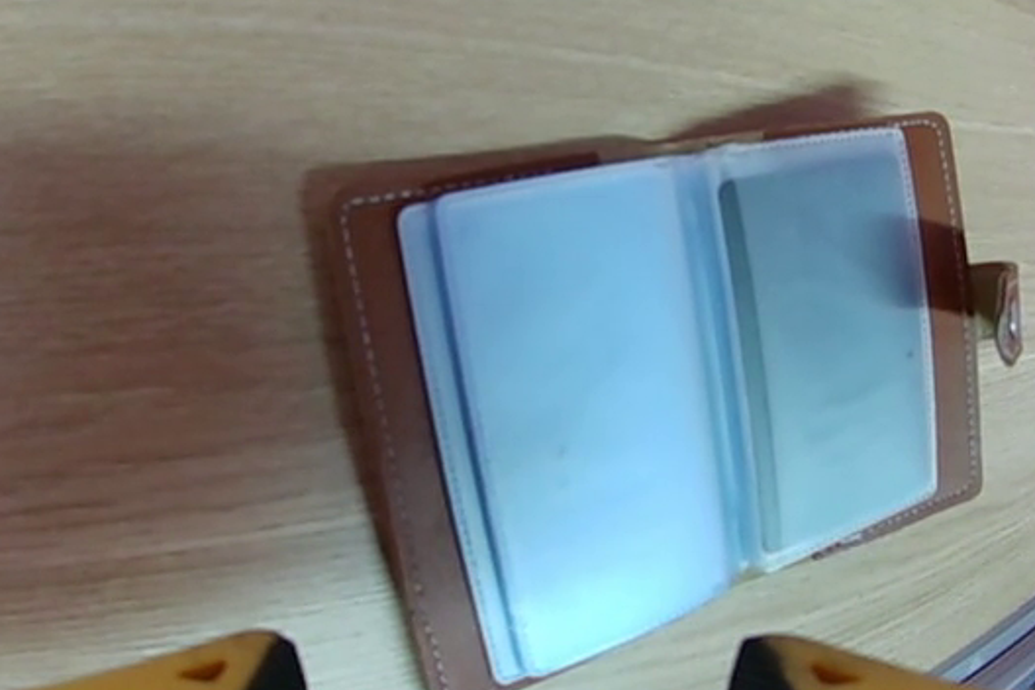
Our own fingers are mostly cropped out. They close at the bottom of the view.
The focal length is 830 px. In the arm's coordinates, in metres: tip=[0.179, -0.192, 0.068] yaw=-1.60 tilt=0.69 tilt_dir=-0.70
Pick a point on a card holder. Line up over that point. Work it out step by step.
Card holder: pixel (471, 553)
Where the gripper would land: (362, 540)
Offset right in the picture: about 0.018 m
Offset up in the picture: about -0.001 m
Picture right, in the arm's axes = (cos(yaw), sin(yaw)) = (cos(-1.60), sin(-1.60)) = (-0.029, -1.000)
Picture up, in the arm's axes = (-sin(yaw), cos(yaw)) = (1.000, -0.029)
Move = offset right * picture right + offset up * picture up = 0.018 * (-0.029, -1.000) + (-0.001) * (1.000, -0.029) = (-0.002, -0.018) m
New position = tip + move = (0.179, -0.192) + (-0.002, -0.018) = (0.177, -0.210) m
Distance to move = sqrt((-0.002)^2 + (-0.018)^2) = 0.018 m
Lined up before the move (within 0.02 m)? 0.018 < 0.02, so yes
